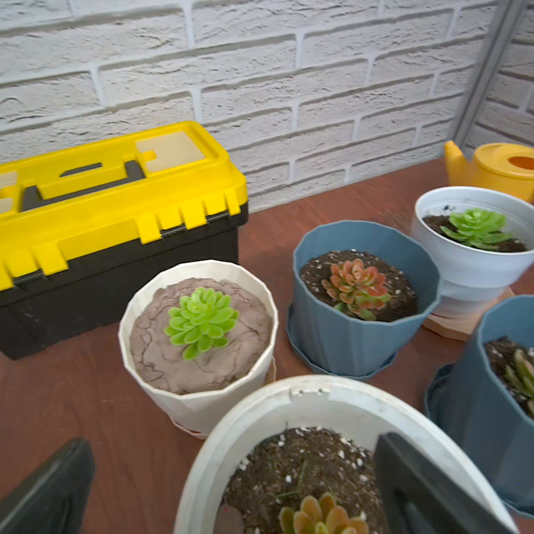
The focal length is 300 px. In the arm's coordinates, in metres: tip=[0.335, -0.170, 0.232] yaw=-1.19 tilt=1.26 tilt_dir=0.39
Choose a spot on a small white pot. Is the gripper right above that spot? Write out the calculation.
Small white pot: pixel (336, 403)
Going straight down, the gripper lands at: (242, 522)
Error right in the picture ≈ 0.065 m
Error up in the picture ≈ 0.055 m
Picture right, in the arm's axes = (cos(yaw), sin(yaw)) = (cos(-1.19), sin(-1.19)) = (0.372, -0.928)
Picture up, in the arm's axes = (-sin(yaw), cos(yaw)) = (0.928, 0.372)
Move = error right × picture right + error up × picture up = 0.065 × (0.372, -0.928) + 0.055 × (0.928, 0.372) = (0.075, -0.040) m
Target = tip + move = (0.335, -0.170) + (0.075, -0.040) = (0.410, -0.210) m
Length of the move = √(0.075² + (-0.040)²) = 0.085 m
Lined up (within 0.02 m)? 0.085 ≥ 0.02, so no
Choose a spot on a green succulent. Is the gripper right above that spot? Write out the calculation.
Green succulent: pixel (205, 316)
Going straight down, the gripper lands at: (242, 522)
Error right in the picture ≈ -0.031 m
Error up in the picture ≈ 0.135 m
Picture right, in the arm's axes = (cos(yaw), sin(yaw)) = (cos(-1.19), sin(-1.19)) = (0.372, -0.928)
Picture up, in the arm's axes = (-sin(yaw), cos(yaw)) = (0.928, 0.372)
Move = error right × picture right + error up × picture up = -0.031 × (0.372, -0.928) + 0.135 × (0.928, 0.372) = (0.114, 0.079) m
Target = tip + move = (0.335, -0.170) + (0.114, 0.079) = (0.449, -0.091) m
Length of the move = √(0.114² + 0.079²) = 0.139 m
Lined up (within 0.02 m)? 0.139 ≥ 0.02, so no
